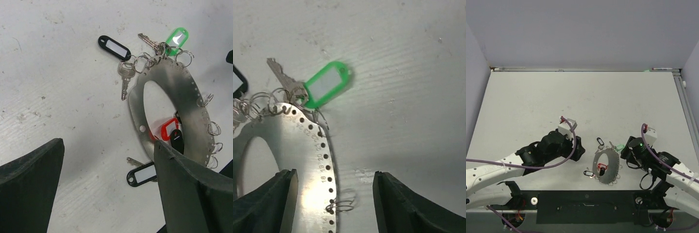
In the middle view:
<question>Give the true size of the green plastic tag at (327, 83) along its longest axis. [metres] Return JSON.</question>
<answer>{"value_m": 0.045}</answer>
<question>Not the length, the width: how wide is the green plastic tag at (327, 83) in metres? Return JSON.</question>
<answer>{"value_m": 0.023}</answer>
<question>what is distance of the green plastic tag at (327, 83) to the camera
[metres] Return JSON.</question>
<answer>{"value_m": 0.203}</answer>
